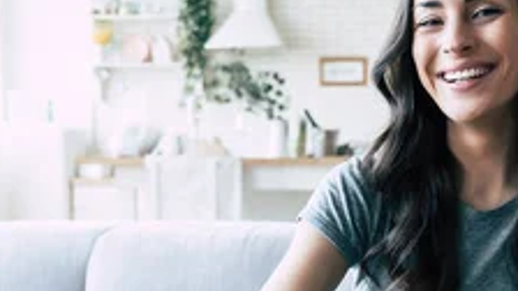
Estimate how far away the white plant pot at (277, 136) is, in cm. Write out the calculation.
Opposite edges: (279, 119), (277, 158)
Real size ≈ 24.6 cm
Size in the image = √((279 − 277)² + (158 − 119)²) = 39 px
Focal length ≈ 1250 px
Distance from the camera = focal length × real size / size in the image = 1250 × 24.6 / 39 = 788.5 cm
